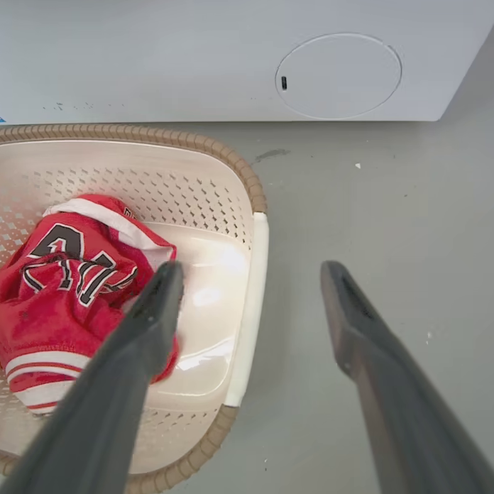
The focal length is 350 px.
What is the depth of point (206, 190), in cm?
32.8
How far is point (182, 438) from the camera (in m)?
0.25
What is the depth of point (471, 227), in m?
0.36
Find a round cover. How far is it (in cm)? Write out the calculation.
Location: (339, 76)
Endpoints: (276, 80), (401, 72)
Apparent size = √((401 - 276)² + (80 - 72)²) = 125 px
Actual size ≈ 11.7 cm
Distance = focal length · actual size / apparent size = 350 · 11.7 / 125 = 32.8 cm
